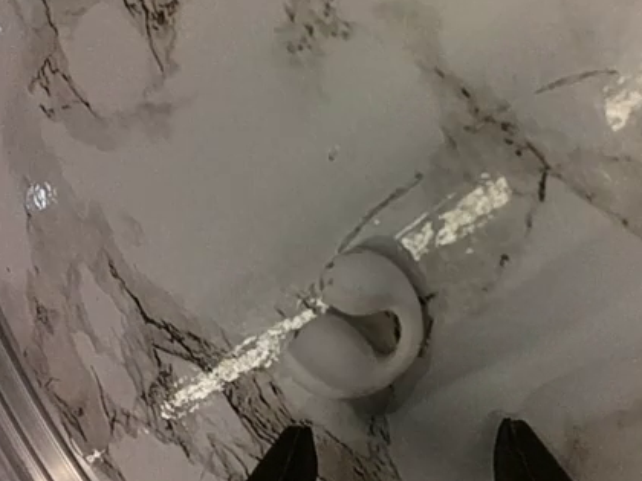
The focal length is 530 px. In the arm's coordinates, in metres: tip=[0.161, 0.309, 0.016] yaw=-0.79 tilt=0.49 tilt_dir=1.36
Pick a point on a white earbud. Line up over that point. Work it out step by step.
White earbud: at (330, 361)
Going straight down, the gripper lands at: (416, 432)
Offset right in the picture ≈ -0.016 m
Offset up in the picture ≈ 0.017 m
Picture right, in the arm's axes = (cos(yaw), sin(yaw)) = (cos(-0.79), sin(-0.79)) = (0.704, -0.710)
Picture up, in the arm's axes = (-sin(yaw), cos(yaw)) = (0.710, 0.704)
Move = offset right × picture right + offset up × picture up = -0.016 × (0.704, -0.710) + 0.017 × (0.710, 0.704) = (0.001, 0.023) m
Target = tip + move = (0.161, 0.309) + (0.001, 0.023) = (0.162, 0.332) m
Distance to move = √(0.001² + 0.023²) = 0.023 m
Lined up already (within 0.02 m)? 0.023 ≥ 0.02, so no
